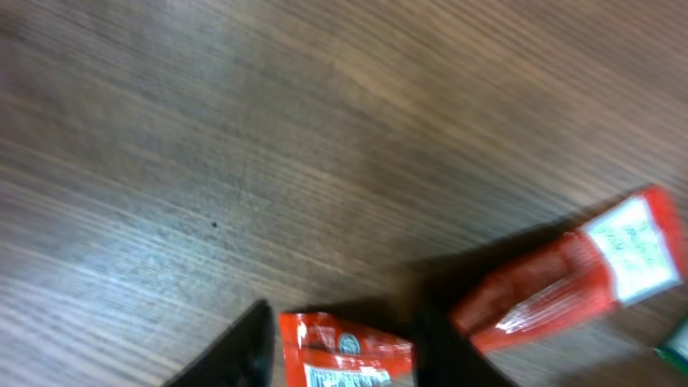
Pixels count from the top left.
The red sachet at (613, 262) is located 9.6 centimetres from the end effector's fingertips.
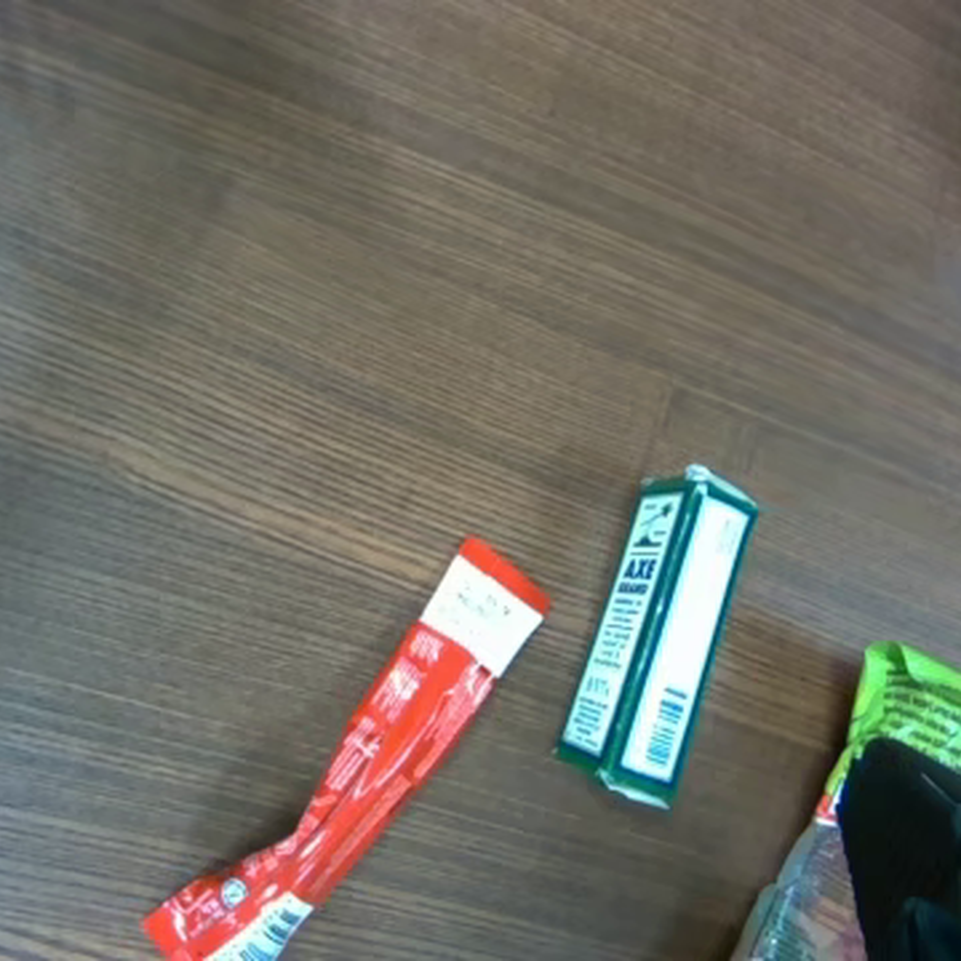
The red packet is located 17.3 centimetres from the end effector's fingertips.
